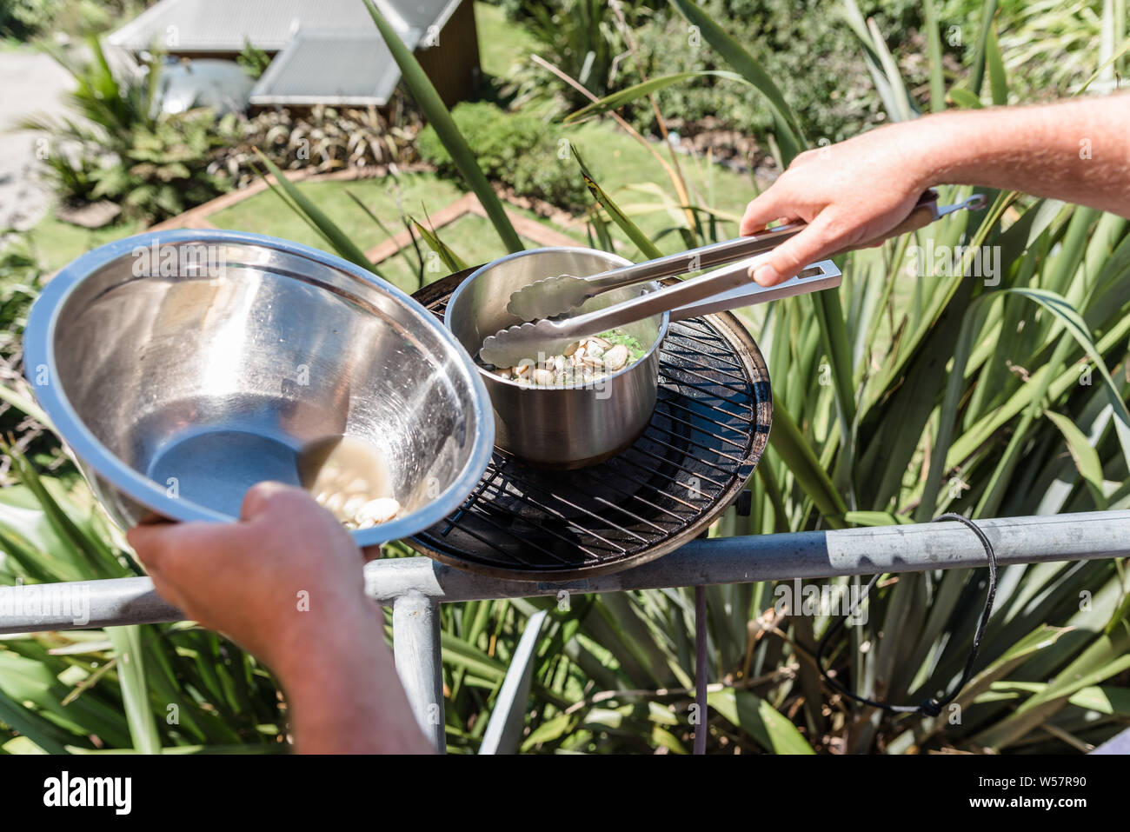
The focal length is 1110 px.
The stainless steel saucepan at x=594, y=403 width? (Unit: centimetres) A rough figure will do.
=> 14 centimetres
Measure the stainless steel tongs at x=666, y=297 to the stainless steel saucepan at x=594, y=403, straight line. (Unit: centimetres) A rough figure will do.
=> I get 8 centimetres.
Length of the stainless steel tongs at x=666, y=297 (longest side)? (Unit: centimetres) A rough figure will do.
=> About 35 centimetres.
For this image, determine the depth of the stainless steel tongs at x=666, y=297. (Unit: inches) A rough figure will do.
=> Around 28 inches.
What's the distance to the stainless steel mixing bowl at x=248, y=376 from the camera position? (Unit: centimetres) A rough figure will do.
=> 71 centimetres.
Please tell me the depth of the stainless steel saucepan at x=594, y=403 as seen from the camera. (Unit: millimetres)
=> About 707 millimetres.
